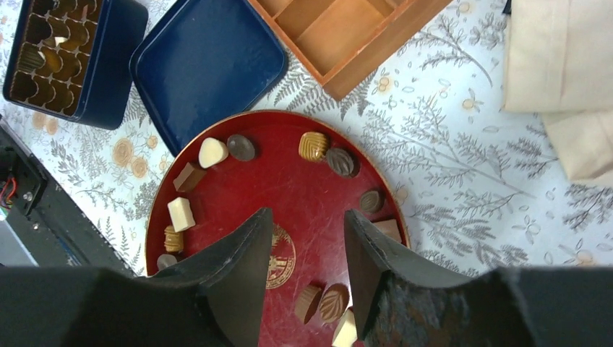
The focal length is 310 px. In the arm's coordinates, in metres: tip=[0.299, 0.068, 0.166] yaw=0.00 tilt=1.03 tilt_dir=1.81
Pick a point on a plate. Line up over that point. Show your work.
Plate: at (303, 195)
Spot straight below the gripper: (372, 213)
Offset right in the image ≈ -0.069 m
Offset up in the image ≈ 0.018 m
Image right, in the arm's axes = (cos(yaw), sin(yaw)) = (cos(0.00), sin(0.00)) = (1.000, 0.000)
Image up, in the arm's axes = (-sin(yaw), cos(yaw)) = (0.000, 1.000)
Move = offset right × image right + offset up × image up = -0.069 × (1.000, 0.000) + 0.018 × (0.000, 1.000) = (-0.069, 0.018) m
Target = tip + move = (0.299, 0.068) + (-0.069, 0.018) = (0.230, 0.086) m
Distance to move = √((-0.069)² + 0.018²) = 0.071 m
Lined up before moving (within 0.02 m)? 0.071 ≥ 0.02, so no
